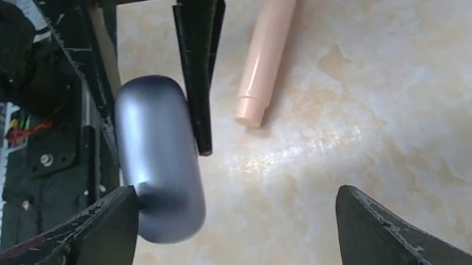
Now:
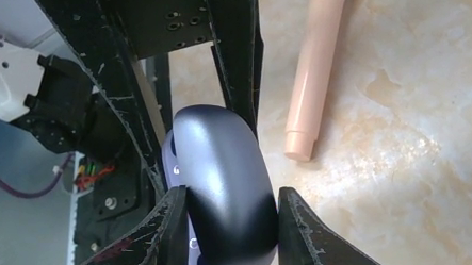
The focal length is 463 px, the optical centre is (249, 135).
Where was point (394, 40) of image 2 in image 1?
[349, 17]
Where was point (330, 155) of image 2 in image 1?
[280, 124]
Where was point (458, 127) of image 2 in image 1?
[403, 104]
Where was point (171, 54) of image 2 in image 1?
[120, 12]
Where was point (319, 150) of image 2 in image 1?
[269, 118]
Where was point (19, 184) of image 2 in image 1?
out of view
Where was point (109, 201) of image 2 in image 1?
[44, 158]
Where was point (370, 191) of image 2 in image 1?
[316, 159]
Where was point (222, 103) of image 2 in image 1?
[175, 67]
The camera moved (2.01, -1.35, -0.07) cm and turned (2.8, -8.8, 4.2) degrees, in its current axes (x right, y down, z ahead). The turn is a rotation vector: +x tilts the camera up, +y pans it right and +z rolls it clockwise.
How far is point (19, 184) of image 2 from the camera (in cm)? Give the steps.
Match in image 1: out of view, so can't triangulate
Estimated depth ≈ 67.1 cm
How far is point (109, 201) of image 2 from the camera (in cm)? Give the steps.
Match in image 1: (44, 158)
Lens distortion: small
Without the rotation = (44, 158) rotated by (-2.8, 8.8, -4.2) degrees = (126, 191)
Disparity in x = 126 − 109 = 17 px
Pixels from centre = 126 − 249 = -123 px
Depth = (focal length × move right − pixels from centre × move ahead) ÷ disparity = (463 × 2.01 − (-123) × (-0.07)) ÷ 17 = (930.63 − 8.61) ÷ 17 = 922.02 ÷ 17 = 54.2 cm
